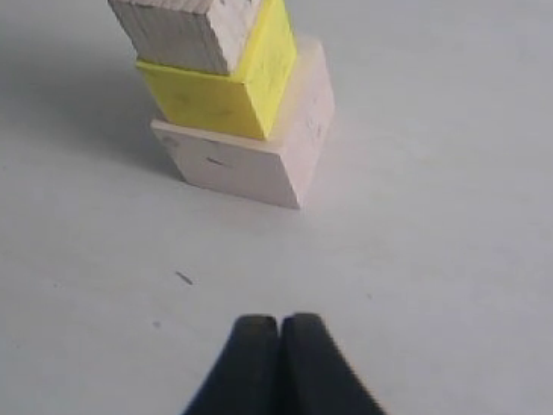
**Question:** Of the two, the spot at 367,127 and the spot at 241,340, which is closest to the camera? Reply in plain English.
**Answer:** In the depth comparison of the spot at 367,127 and the spot at 241,340, the closer one is the spot at 241,340.

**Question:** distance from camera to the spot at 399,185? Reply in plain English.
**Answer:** By my estimate, the spot at 399,185 is 18.4 inches from the camera.

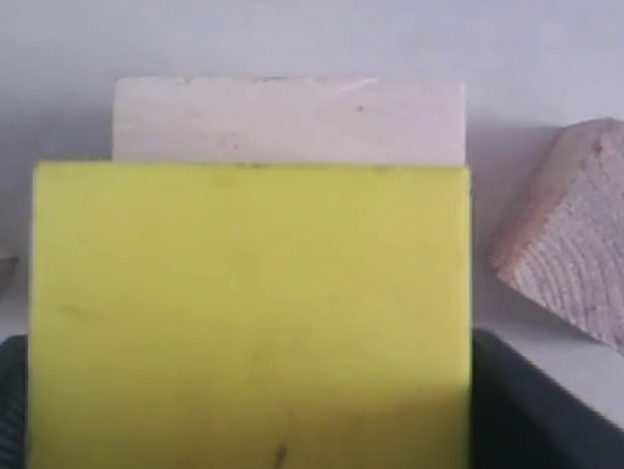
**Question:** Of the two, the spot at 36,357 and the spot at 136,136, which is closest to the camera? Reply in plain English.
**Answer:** In the depth comparison of the spot at 36,357 and the spot at 136,136, the closer one is the spot at 36,357.

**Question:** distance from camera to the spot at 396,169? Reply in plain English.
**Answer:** By my estimate, the spot at 396,169 is 3.9 inches from the camera.

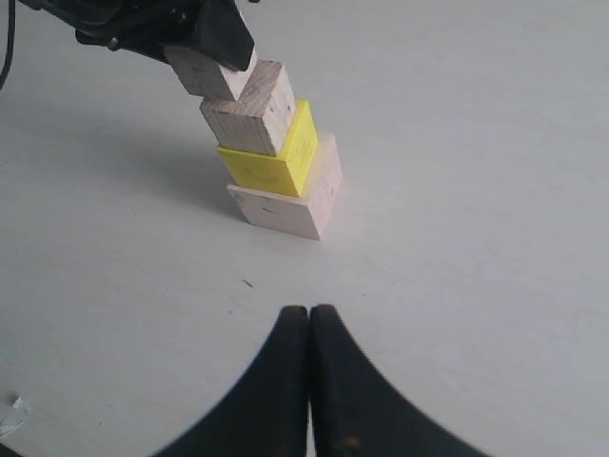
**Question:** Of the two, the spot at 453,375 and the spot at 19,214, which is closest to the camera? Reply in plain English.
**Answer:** In the depth comparison of the spot at 453,375 and the spot at 19,214, the closer one is the spot at 453,375.

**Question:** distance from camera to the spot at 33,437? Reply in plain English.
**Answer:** By my estimate, the spot at 33,437 is 17.4 inches from the camera.

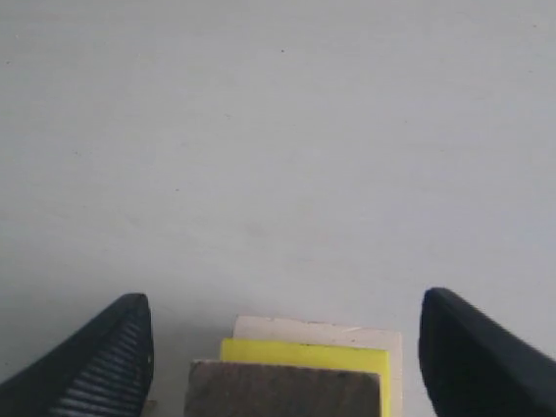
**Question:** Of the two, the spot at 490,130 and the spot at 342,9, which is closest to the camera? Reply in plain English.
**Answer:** In the depth comparison of the spot at 490,130 and the spot at 342,9, the closer one is the spot at 490,130.

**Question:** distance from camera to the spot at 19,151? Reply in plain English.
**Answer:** By my estimate, the spot at 19,151 is 15.4 inches from the camera.

